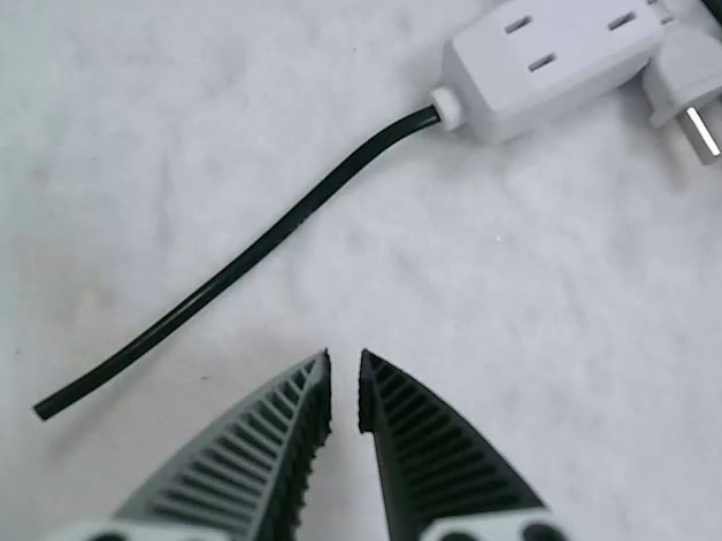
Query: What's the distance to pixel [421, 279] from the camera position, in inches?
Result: It's 5.6 in away.
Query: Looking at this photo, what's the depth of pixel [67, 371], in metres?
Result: It's roughly 0.151 m from the lens.
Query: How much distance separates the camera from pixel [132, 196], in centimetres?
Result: 15.8 cm, roughly.
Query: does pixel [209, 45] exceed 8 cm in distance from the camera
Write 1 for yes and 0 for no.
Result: 1
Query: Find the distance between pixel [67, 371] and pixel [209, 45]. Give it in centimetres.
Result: It comes to 10.7 cm.
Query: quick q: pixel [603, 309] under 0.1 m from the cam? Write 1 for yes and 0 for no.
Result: 0
